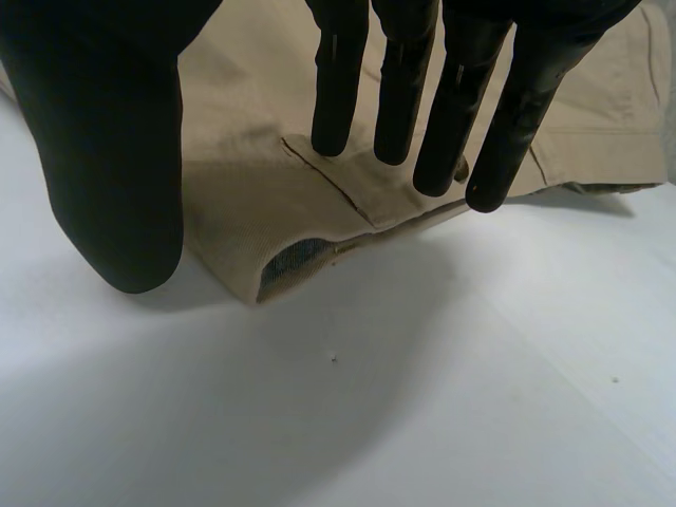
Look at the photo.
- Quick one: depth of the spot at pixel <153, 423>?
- The spot at pixel <153, 423> sits about 9.7 centimeters away.
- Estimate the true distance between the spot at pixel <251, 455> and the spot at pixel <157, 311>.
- The distance is about 4.8 centimeters.
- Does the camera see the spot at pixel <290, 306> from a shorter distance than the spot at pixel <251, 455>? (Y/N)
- N
